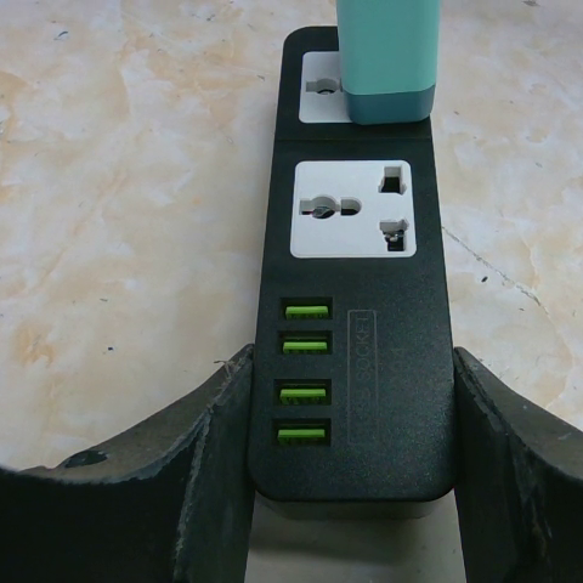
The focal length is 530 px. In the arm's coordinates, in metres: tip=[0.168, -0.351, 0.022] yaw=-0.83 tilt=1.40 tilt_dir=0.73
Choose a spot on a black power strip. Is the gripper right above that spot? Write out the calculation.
Black power strip: at (352, 397)
Spot straight below the gripper: (355, 359)
Error right in the image ~ -0.002 m
Error up in the image ~ -0.018 m
Image right, in the arm's axes = (cos(yaw), sin(yaw)) = (cos(-0.83), sin(-0.83)) = (0.675, -0.738)
Image up, in the arm's axes = (-sin(yaw), cos(yaw)) = (0.738, 0.675)
Move = error right * image right + error up * image up = -0.002 * (0.675, -0.738) + (-0.018) * (0.738, 0.675) = (-0.015, -0.011) m
Target = tip + move = (0.168, -0.351) + (-0.015, -0.011) = (0.153, -0.362) m
Length of the move = sqrt((-0.015)**2 + (-0.011)**2) = 0.019 m
Lined up (within 0.02 m)? 0.019 < 0.02, so yes
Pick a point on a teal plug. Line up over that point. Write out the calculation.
Teal plug: at (384, 27)
Spot straight below the gripper: (355, 359)
Error right in the image ~ 0.003 m
Error up in the image ~ 0.070 m
Image right, in the arm's axes = (cos(yaw), sin(yaw)) = (cos(-0.83), sin(-0.83)) = (0.675, -0.738)
Image up, in the arm's axes = (-sin(yaw), cos(yaw)) = (0.738, 0.675)
Move = error right * image right + error up * image up = 0.003 * (0.675, -0.738) + 0.070 * (0.738, 0.675) = (0.054, 0.045) m
Target = tip + move = (0.168, -0.351) + (0.054, 0.045) = (0.222, -0.306) m
Length of the move = sqrt(0.054**2 + 0.045**2) = 0.070 m
Lined up before moving (within 0.02 m)? 0.070 >= 0.02, so no
